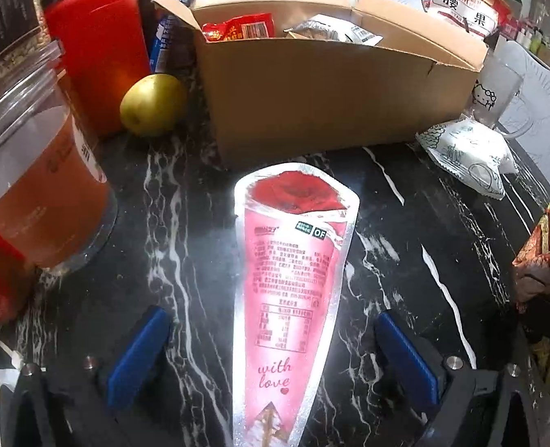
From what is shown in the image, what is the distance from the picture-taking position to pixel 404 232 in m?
0.141

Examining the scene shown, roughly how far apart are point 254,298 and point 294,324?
0.070 ft

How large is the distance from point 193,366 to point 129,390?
0.129 ft

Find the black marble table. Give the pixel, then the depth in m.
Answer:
(405,213), 0.149 m

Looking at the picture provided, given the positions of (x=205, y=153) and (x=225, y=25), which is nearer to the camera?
(x=205, y=153)

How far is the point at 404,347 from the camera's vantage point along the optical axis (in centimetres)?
7.7

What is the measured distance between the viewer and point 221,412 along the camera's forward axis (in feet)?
0.278

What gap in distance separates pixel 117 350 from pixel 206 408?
48 millimetres

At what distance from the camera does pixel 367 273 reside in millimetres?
126

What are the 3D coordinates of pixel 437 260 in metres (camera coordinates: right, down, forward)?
(0.101, 0.021, 0.130)

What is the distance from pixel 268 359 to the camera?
0.317 ft

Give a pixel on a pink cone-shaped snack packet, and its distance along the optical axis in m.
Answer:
[291,287], 0.112 m

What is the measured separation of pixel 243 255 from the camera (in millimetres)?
124

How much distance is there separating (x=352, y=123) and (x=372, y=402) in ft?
0.548

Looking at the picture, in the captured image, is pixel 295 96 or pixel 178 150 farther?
pixel 178 150

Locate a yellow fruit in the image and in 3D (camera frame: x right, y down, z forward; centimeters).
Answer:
(152,103), at (-8.8, -8.8, 15.2)

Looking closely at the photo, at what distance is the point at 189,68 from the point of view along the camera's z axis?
11.12 inches

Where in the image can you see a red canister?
[103, 50]

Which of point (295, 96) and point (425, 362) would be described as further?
point (295, 96)

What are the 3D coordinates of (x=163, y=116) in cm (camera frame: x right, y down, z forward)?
(-8.3, -8.1, 16.3)

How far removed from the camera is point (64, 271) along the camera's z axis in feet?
0.371
